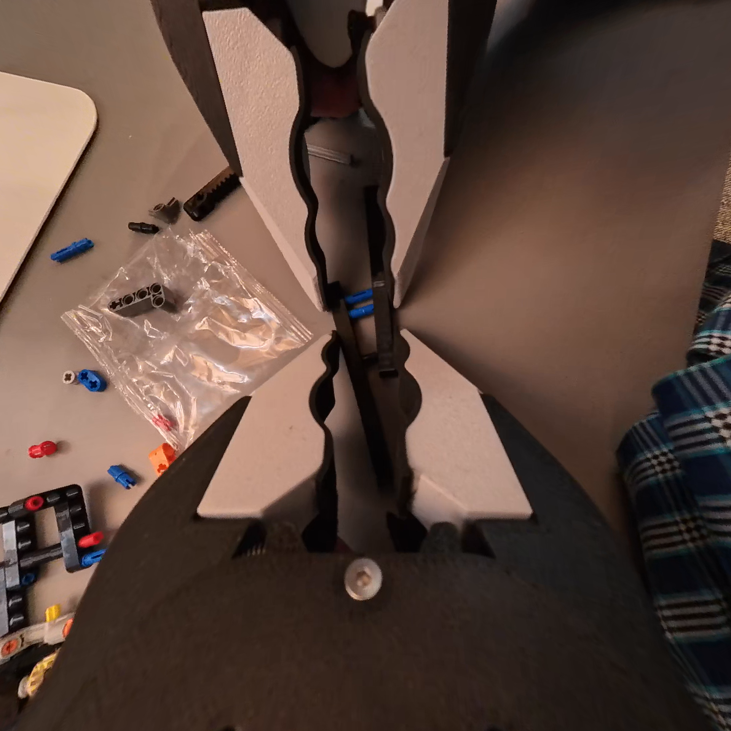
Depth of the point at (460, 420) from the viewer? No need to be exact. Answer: About 8 centimetres.
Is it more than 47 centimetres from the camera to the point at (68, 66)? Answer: No.
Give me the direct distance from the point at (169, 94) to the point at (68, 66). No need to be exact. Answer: About 9 centimetres.
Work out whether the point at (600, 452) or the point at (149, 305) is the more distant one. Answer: The point at (149, 305).
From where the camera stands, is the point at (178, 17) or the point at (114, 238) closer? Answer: The point at (178, 17).
